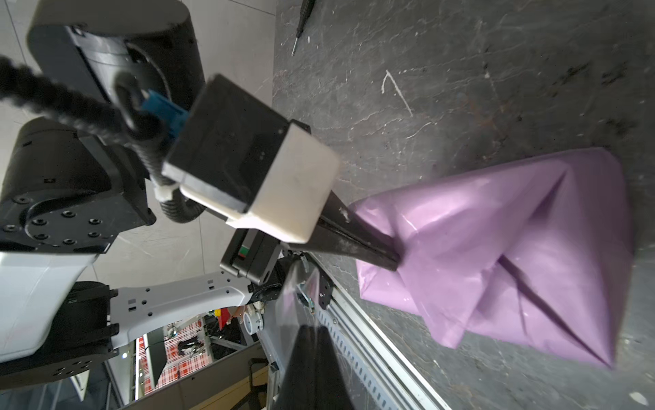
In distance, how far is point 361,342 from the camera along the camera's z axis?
0.40 m

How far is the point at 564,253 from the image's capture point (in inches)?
3.52

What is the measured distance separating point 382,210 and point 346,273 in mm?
274

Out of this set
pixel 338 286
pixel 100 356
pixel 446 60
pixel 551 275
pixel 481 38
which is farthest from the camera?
pixel 338 286

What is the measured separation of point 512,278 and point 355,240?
0.08 metres

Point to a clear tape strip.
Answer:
(295, 284)

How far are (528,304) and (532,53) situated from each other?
192 millimetres

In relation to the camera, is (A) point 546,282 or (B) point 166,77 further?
(B) point 166,77

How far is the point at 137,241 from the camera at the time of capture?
23.99 inches

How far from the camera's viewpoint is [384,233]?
166 millimetres

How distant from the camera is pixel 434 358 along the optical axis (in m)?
0.29

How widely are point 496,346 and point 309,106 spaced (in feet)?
1.38

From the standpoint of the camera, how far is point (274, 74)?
543 millimetres

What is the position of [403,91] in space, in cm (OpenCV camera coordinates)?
(10.8, -12.9, 27.8)

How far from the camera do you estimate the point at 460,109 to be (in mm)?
229

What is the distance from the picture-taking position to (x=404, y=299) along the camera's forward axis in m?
0.15

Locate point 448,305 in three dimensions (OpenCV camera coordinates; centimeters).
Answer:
(6.8, 4.8, 11.6)

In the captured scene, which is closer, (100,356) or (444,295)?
(444,295)
